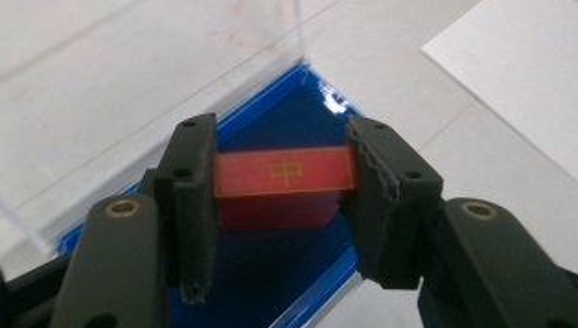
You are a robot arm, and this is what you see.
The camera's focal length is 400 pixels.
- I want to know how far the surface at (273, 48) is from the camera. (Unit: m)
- About 0.212 m
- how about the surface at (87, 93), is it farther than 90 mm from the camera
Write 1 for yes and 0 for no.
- 1
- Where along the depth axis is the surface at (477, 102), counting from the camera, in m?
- About 0.216 m
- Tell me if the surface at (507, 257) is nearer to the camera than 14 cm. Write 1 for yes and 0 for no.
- 1
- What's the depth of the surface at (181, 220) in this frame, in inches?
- About 3.2 in
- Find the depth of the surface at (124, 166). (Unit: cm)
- About 17.1 cm
